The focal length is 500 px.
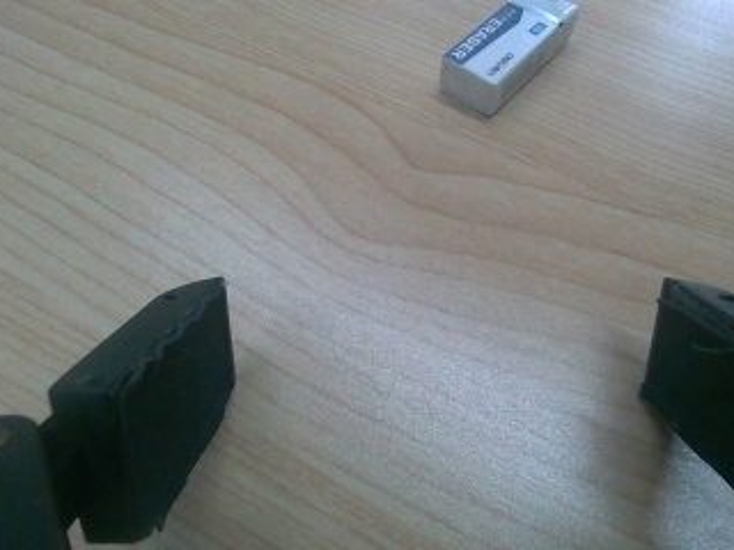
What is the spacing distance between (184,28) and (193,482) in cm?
13.1

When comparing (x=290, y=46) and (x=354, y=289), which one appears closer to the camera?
(x=354, y=289)

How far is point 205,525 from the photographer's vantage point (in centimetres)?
8.9

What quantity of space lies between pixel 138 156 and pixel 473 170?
85 millimetres

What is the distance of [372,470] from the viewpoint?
0.091 metres

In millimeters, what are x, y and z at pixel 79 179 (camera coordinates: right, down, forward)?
(-72, -24, 128)

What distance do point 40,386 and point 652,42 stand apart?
0.589ft

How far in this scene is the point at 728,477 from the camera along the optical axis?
0.067m

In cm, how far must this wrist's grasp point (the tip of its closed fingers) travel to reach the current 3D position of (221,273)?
4.8

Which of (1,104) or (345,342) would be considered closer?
(345,342)

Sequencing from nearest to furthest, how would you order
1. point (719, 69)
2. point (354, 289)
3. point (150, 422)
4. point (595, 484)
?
1. point (150, 422)
2. point (595, 484)
3. point (354, 289)
4. point (719, 69)

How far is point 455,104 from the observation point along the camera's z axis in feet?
0.438

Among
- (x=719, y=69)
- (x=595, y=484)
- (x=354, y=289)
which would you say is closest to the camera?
(x=595, y=484)

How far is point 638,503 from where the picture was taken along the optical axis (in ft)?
0.282

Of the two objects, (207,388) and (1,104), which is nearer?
(207,388)

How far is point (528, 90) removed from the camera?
134 millimetres

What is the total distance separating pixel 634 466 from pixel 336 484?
0.180 feet

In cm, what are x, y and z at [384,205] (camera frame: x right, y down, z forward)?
(0.4, -1.7, 11.9)

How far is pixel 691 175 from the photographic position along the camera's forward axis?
0.118 meters

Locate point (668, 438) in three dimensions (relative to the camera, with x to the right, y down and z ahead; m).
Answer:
(0.057, 0.031, 0.090)

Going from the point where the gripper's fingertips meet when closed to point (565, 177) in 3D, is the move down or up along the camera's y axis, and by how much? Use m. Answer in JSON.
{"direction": "up", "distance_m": 0.030}

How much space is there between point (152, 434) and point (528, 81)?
0.410 ft

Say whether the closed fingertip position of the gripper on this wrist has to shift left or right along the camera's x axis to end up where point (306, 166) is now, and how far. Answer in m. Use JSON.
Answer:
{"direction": "left", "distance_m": 0.030}

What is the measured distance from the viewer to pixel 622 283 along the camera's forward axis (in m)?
0.106

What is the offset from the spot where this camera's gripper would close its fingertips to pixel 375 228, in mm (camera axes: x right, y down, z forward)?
(-13, -17, 5)

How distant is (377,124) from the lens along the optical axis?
13.2 cm

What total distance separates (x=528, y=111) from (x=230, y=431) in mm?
107
